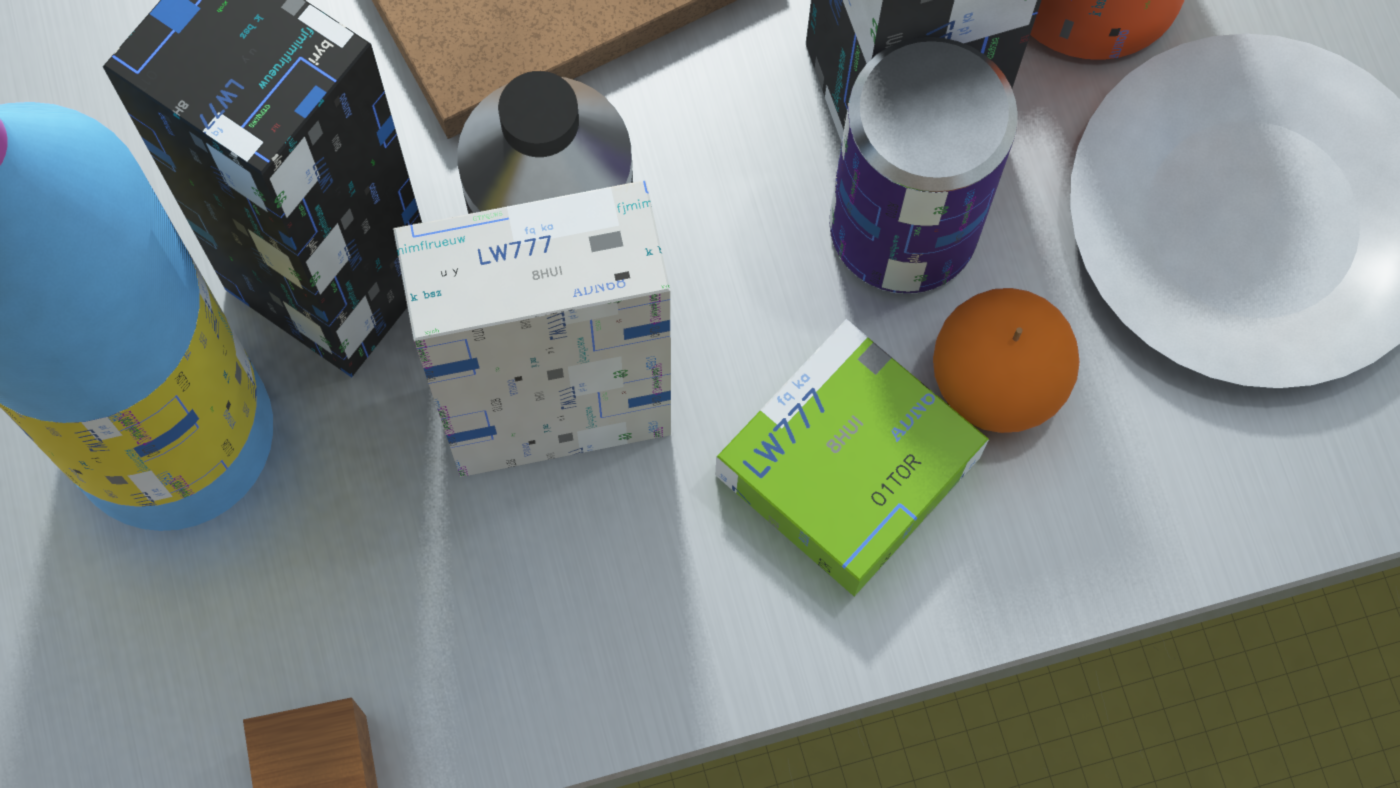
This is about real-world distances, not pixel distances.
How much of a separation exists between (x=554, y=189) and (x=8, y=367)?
0.225m

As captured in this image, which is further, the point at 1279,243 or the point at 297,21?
the point at 1279,243

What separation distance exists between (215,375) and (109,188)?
139 millimetres

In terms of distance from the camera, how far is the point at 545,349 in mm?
812

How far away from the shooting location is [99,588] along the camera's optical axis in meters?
0.926

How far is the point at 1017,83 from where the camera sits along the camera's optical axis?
1.002 meters

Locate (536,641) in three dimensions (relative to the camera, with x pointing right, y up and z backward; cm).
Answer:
(-6.8, -10.3, -92.2)

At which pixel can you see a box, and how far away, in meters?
[850, 456], 0.916 meters

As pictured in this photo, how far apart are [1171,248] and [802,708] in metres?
0.261

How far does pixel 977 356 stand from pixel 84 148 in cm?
37.3

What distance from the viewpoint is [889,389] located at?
3.036 feet

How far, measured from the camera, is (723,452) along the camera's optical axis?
0.916 metres

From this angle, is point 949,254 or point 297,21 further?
point 949,254

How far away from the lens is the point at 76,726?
2.981 ft

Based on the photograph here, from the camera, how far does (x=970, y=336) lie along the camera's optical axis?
0.910 meters

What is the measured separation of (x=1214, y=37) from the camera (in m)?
0.990

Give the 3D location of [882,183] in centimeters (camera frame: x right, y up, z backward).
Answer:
(7.1, 8.2, -86.7)
